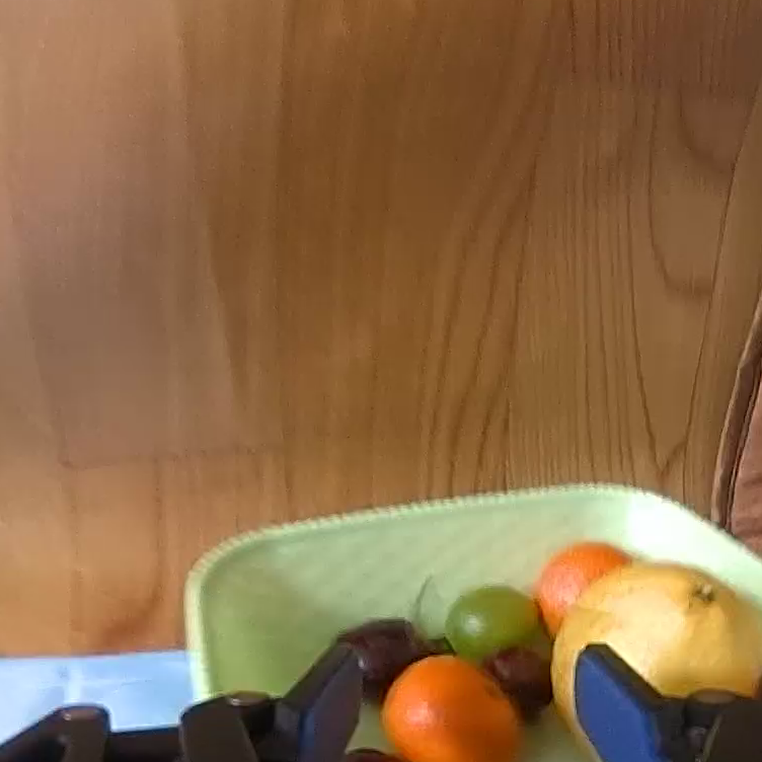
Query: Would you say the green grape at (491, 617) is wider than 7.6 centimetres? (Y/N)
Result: N
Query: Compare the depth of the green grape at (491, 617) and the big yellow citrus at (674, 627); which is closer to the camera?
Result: the big yellow citrus
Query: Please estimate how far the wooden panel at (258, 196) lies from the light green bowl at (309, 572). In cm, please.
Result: 12.5 centimetres
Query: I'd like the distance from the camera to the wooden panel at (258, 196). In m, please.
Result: 0.227 metres
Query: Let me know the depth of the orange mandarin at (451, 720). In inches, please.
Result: 7.4 inches
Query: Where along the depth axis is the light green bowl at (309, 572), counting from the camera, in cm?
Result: 24.0 centimetres
